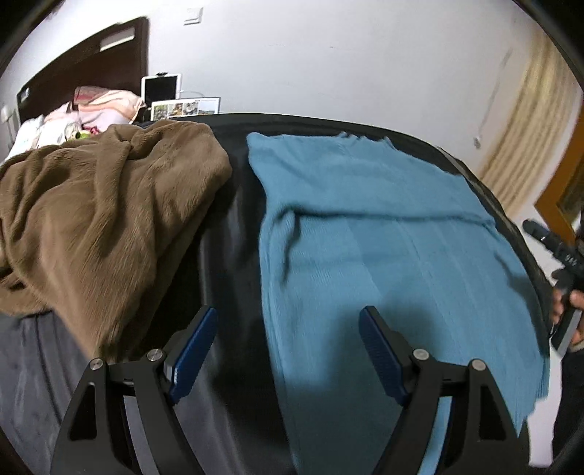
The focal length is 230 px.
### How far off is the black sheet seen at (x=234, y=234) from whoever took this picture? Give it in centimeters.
About 20.5 cm.

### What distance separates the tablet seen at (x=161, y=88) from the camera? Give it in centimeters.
I'd say 64.9 cm.

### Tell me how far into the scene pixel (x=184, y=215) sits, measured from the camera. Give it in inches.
Roughly 6.8 in from the viewpoint.

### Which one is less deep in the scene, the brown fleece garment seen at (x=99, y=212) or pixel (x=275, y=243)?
Should be the brown fleece garment seen at (x=99, y=212).

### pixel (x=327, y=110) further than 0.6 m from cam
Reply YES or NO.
YES

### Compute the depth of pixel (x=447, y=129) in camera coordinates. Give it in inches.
Around 32.0 in.

